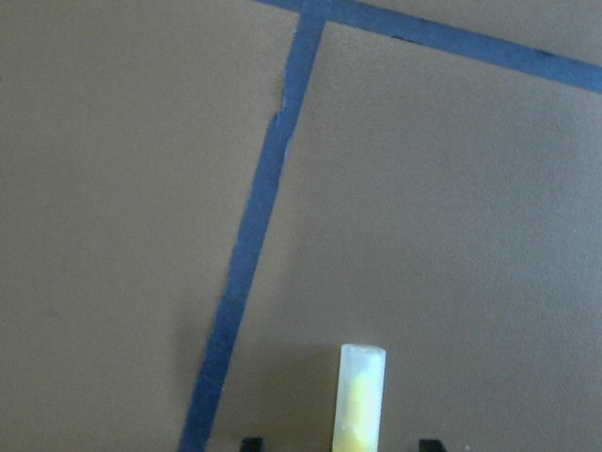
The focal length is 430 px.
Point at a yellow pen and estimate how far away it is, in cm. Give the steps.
Location: (362, 401)
Endpoints: (335, 397), (382, 401)
Apparent size = √((382 - 335)² + (401 - 397)²) = 47 px
Real size ≈ 1.7 cm
Distance = focal length × real size / apparent size = 430 × 1.7 / 47 = 15.6 cm
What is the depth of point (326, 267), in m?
0.162
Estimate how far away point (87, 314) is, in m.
0.161
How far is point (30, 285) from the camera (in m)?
0.162
